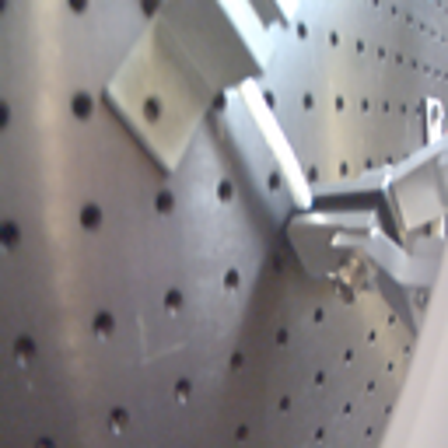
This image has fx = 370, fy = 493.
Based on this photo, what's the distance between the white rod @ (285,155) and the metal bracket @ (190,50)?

0.043 meters or so.

